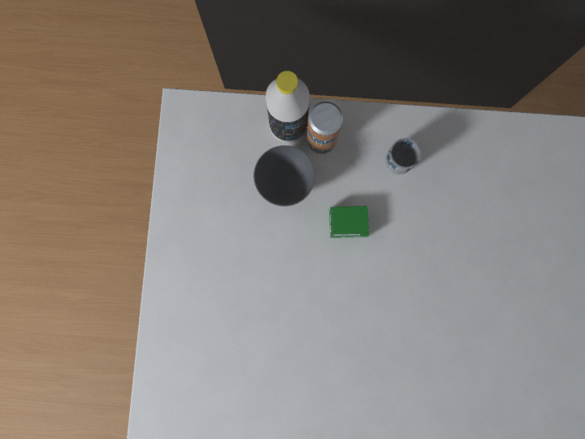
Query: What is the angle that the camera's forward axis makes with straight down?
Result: 7°
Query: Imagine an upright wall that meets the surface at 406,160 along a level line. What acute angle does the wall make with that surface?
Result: 90°
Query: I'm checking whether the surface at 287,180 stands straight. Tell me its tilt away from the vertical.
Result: 90°
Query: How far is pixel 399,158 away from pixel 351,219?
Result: 14.0 centimetres
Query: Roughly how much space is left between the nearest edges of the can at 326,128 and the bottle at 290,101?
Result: 0.5 centimetres
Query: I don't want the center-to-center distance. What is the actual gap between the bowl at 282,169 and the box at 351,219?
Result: 4.4 centimetres
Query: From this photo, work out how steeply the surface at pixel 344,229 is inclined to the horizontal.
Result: 0°
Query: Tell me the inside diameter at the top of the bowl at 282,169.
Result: 10.0 centimetres
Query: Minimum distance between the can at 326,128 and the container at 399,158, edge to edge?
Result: 8.9 centimetres
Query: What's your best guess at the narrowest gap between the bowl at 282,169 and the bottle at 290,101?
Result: 1.8 centimetres
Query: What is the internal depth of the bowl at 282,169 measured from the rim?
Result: 5.2 centimetres
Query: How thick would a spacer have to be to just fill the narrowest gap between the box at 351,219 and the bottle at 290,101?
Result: 13.3 centimetres
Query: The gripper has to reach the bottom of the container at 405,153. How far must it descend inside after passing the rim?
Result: 5.0 centimetres
